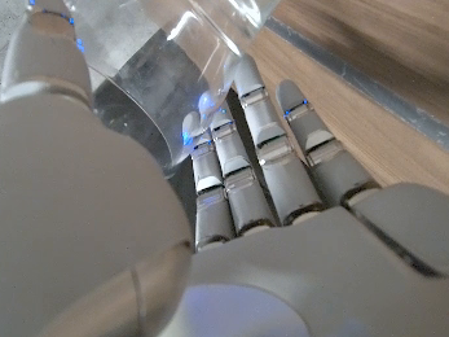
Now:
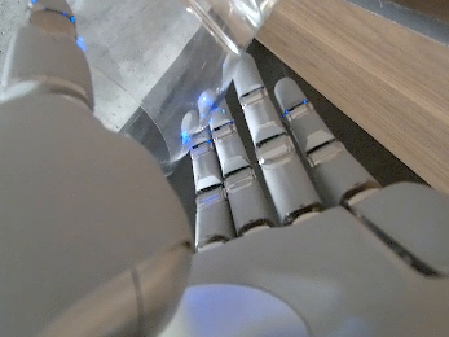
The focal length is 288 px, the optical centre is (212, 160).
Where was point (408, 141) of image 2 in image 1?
hidden
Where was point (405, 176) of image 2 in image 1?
hidden
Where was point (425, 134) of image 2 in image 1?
hidden
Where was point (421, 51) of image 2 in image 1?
[322, 79]
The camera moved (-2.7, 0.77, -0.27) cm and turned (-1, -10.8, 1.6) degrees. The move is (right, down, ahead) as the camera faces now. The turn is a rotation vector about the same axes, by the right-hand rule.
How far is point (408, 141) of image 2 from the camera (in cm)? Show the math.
Match in image 1: hidden, so can't triangulate
Estimated depth ≈ 35.7 cm
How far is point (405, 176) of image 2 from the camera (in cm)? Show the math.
Match in image 1: hidden, so can't triangulate
Estimated depth ≈ 40.5 cm
